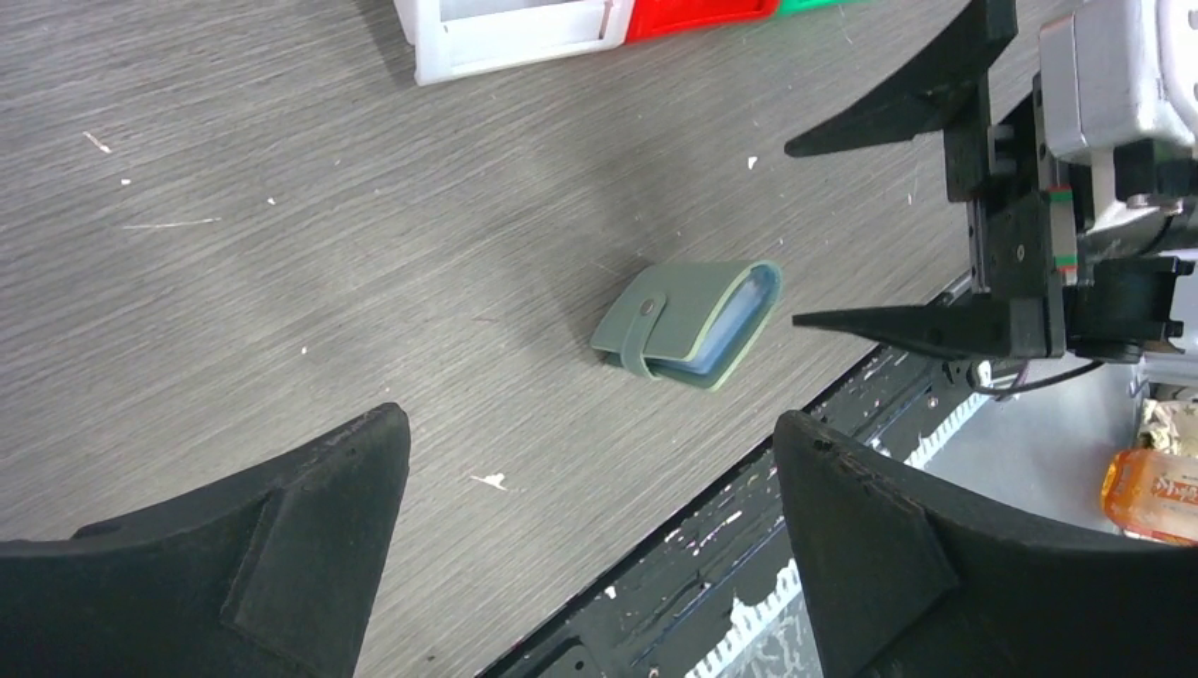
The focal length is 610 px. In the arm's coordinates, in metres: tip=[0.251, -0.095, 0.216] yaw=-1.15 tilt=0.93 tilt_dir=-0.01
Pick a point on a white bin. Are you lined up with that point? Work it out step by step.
White bin: at (472, 36)
Going straight down, the gripper lands at: (409, 359)
Error right in the image: about 0.021 m
Error up in the image: about 0.155 m
Image right, in the arm's axes = (cos(yaw), sin(yaw)) = (cos(-1.15), sin(-1.15)) = (0.408, -0.913)
Image up, in the arm's axes = (-sin(yaw), cos(yaw)) = (0.913, 0.408)
Move = error right * image right + error up * image up = 0.021 * (0.408, -0.913) + 0.155 * (0.913, 0.408) = (0.150, 0.044) m
Target = tip + move = (0.251, -0.095) + (0.150, 0.044) = (0.401, -0.051) m
Distance to move = sqrt(0.150^2 + 0.044^2) = 0.156 m
Lined up (within 0.02 m)? 0.156 >= 0.02, so no
